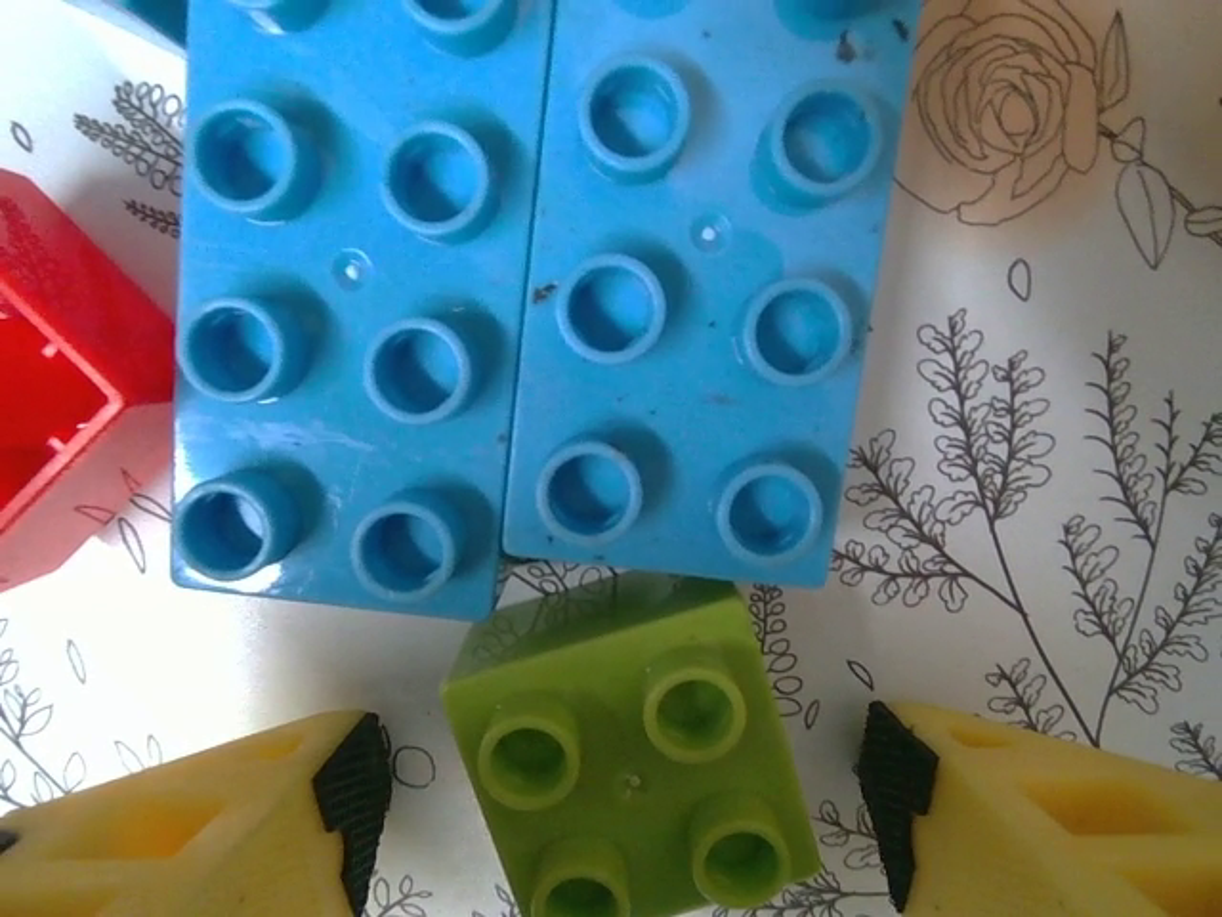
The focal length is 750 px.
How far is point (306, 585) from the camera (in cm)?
7.0
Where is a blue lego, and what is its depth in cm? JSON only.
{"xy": [722, 134], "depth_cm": 6.5}
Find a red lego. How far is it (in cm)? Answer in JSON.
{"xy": [86, 342], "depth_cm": 6.6}
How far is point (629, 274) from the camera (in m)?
0.07
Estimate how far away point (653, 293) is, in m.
0.06
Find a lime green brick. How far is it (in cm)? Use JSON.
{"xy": [613, 711], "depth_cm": 7.3}
